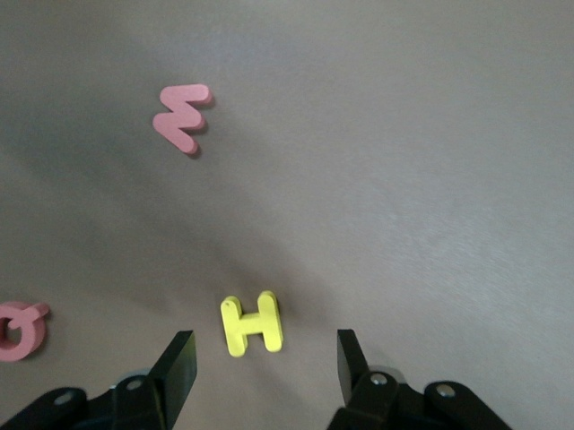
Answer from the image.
### Report the depth value at the surface at column 302, row 209. (Unit: cm)
The surface at column 302, row 209 sits about 19.0cm away.

### quick q: the surface at column 36, row 225 under 10cm from the cam? Answer yes or no.
no

### What's the depth of the surface at column 330, row 183 in this frame in cm?
Depth: 18.9cm.

### Distance of the surface at column 137, row 304 from the lens in cm?
It's about 19.7cm away.

### How far is the surface at column 82, row 385 from where the picture was taken in cm?
20.1cm.

### Estimate depth: the surface at column 215, row 322. (Unit: cm)
19.6cm from the camera.

### Could you estimate how far the surface at column 203, row 413 is from the camera in cm?
That's 20.0cm.

### I need the actual distance from the surface at column 215, row 322 to the surface at column 302, row 209, not the on-screen one. (Unit: cm)
8.1cm

